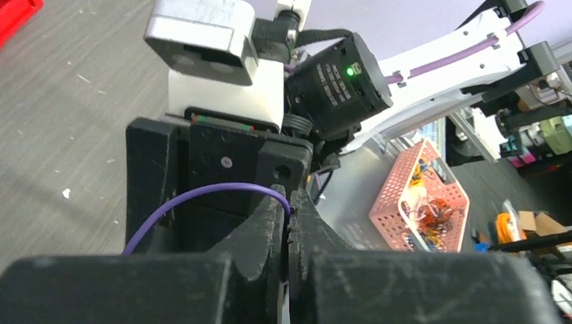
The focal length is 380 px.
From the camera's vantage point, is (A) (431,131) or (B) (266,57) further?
(A) (431,131)

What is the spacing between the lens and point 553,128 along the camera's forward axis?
402.9 cm

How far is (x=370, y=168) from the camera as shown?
86.8 centimetres

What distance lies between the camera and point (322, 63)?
237 mm

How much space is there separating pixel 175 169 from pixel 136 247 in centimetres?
4.0

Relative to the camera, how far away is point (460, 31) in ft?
1.095

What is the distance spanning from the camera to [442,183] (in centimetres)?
95.8

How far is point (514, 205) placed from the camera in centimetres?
403.1

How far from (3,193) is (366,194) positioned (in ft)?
2.090

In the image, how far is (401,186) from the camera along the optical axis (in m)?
0.794

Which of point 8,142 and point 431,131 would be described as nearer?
point 8,142

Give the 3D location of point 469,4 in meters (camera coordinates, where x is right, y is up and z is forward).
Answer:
(0.340, 0.291, 0.678)

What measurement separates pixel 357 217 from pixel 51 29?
23.85 inches

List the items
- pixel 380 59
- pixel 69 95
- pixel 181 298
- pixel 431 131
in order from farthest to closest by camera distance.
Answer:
pixel 431 131 > pixel 380 59 > pixel 69 95 > pixel 181 298

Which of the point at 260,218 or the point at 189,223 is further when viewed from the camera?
the point at 189,223

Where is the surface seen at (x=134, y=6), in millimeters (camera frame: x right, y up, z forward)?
(-233, 241, 574)

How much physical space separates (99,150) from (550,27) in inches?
30.76

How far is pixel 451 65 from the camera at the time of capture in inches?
12.96

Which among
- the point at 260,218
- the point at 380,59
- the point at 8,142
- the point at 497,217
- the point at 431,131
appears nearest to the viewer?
the point at 260,218

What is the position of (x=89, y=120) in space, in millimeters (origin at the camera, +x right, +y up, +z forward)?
(-245, 51, 470)

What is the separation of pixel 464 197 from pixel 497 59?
681 mm

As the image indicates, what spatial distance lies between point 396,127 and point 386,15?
0.977 ft

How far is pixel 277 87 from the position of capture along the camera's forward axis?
0.182m
